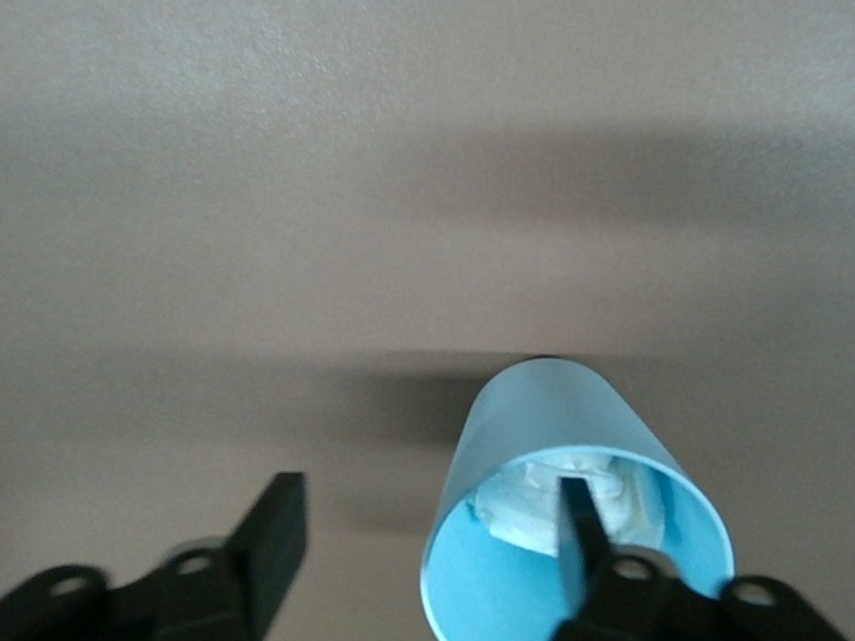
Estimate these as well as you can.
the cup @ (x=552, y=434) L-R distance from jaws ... Right by 3.1 cm
